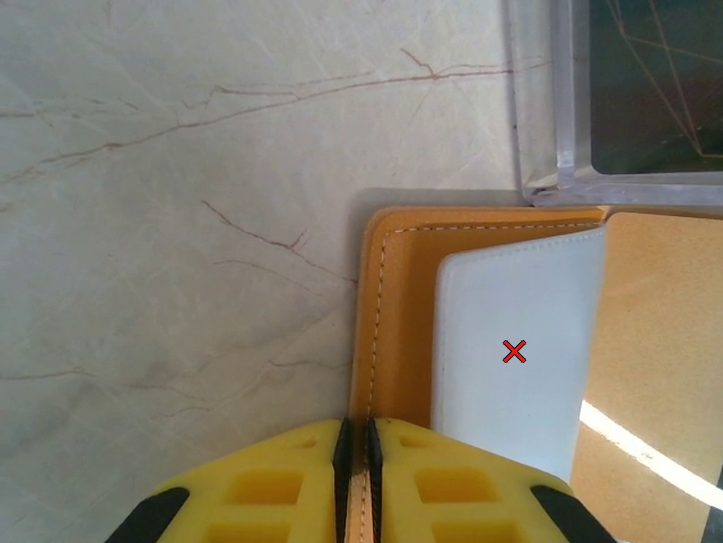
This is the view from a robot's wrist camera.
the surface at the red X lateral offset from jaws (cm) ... right 3
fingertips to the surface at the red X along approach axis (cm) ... 1
